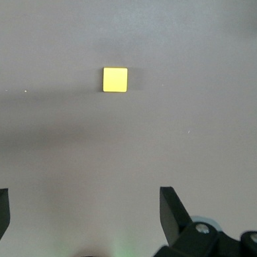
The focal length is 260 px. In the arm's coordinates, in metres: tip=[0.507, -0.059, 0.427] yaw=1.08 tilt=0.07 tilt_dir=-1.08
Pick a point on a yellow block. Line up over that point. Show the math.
Yellow block: pixel (114, 79)
Where the gripper would land: (102, 92)
Error right in the picture: about 0.028 m
Error up in the picture: about 0.033 m
Picture right, in the arm's axes = (cos(yaw), sin(yaw)) = (cos(1.08), sin(1.08)) = (0.471, 0.882)
Picture up, in the arm's axes = (-sin(yaw), cos(yaw)) = (-0.882, 0.471)
Move = error right * picture right + error up * picture up = 0.028 * (0.471, 0.882) + 0.033 * (-0.882, 0.471) = (-0.016, 0.040) m
Target = tip + move = (0.507, -0.059) + (-0.016, 0.040) = (0.491, -0.019) m
Distance to move = sqrt((-0.016)^2 + 0.040^2) = 0.043 m
Already lined up (within 0.02 m)? 0.043 >= 0.02, so no
